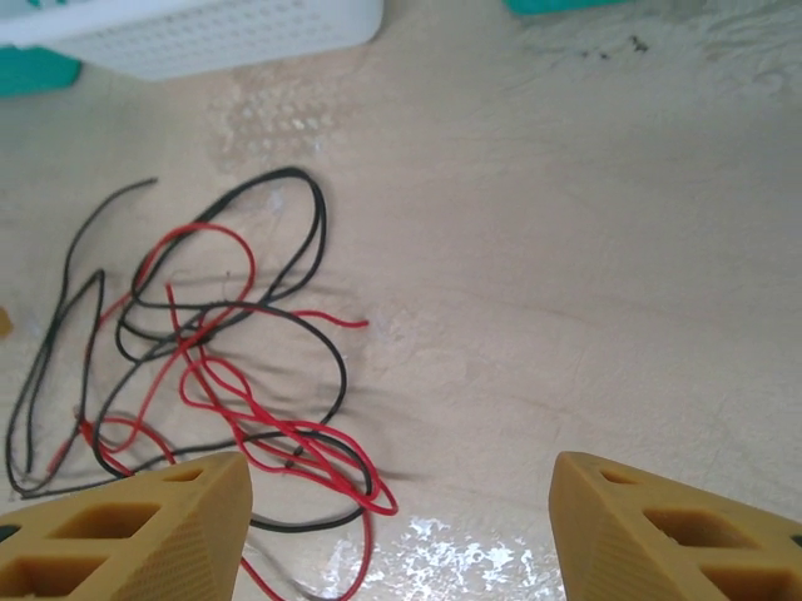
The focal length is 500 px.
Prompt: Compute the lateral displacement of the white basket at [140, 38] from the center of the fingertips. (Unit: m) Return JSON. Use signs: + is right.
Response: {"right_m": -0.150}

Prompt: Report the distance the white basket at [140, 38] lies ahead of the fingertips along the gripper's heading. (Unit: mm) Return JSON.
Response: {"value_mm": 245}

